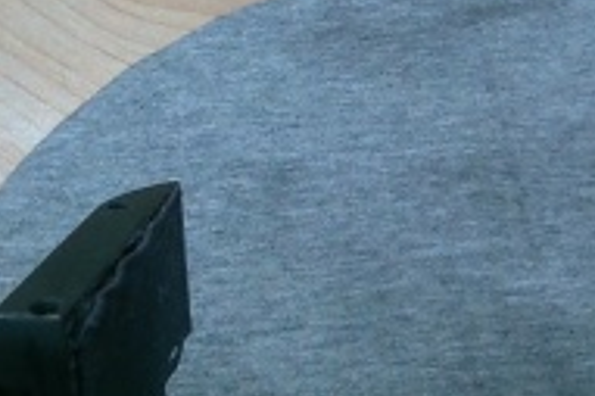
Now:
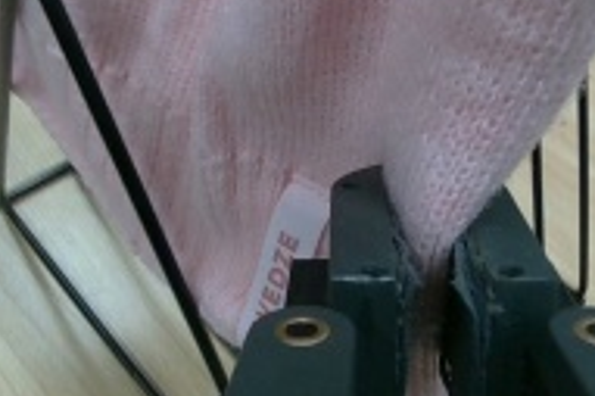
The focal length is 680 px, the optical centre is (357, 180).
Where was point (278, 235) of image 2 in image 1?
out of view
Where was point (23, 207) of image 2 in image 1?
out of view
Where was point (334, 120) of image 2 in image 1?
out of view
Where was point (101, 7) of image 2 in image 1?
out of view
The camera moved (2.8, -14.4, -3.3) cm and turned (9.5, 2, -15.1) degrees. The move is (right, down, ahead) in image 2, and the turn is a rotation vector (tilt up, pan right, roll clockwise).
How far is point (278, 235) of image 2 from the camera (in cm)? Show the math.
Same point in image 1: out of view, so can't triangulate
Estimated depth ≈ 13.4 cm
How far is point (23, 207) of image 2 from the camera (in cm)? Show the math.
Same point in image 1: out of view, so can't triangulate
Estimated depth ≈ 27.6 cm
